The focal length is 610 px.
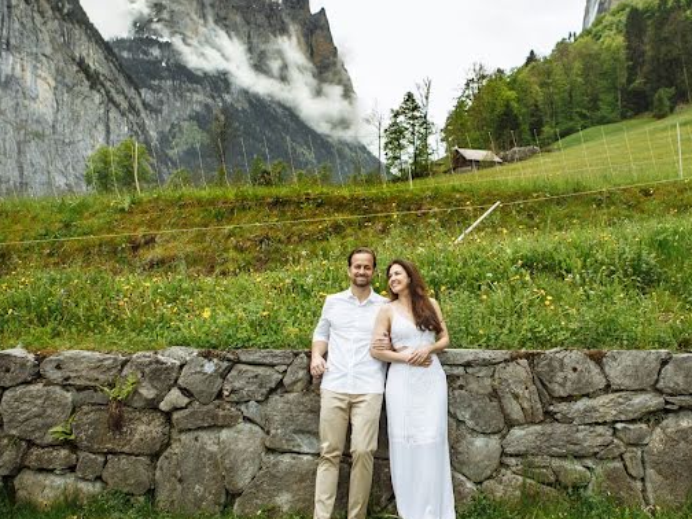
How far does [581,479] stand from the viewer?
212 inches

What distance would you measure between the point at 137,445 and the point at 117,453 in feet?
0.78

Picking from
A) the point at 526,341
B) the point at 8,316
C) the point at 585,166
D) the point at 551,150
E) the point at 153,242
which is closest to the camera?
the point at 526,341

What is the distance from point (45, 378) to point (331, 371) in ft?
10.1

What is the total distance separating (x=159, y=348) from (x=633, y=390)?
4645 mm

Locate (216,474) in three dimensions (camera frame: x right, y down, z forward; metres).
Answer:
(-1.18, 1.99, 6.08)

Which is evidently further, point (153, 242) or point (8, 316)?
point (153, 242)

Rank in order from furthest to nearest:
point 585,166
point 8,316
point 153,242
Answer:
point 585,166
point 153,242
point 8,316

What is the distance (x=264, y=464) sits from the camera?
236 inches

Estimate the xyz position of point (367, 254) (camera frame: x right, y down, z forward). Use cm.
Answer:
(21, -5, 558)

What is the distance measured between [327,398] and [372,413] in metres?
0.41

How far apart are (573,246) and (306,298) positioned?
12.4 feet

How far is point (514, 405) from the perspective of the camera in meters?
5.57

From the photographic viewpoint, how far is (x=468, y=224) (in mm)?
13006

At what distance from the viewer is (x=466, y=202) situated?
1451cm

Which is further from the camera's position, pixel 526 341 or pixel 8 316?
pixel 8 316

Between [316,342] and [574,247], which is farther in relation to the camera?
[574,247]

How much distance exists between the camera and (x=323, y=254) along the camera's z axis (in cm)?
1182

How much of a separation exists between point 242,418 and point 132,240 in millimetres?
8533

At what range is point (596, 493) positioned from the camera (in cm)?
532

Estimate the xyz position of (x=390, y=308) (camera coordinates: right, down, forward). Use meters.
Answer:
(0.41, 0.42, 5.46)

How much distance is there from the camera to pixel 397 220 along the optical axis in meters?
13.7

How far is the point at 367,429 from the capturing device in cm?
530
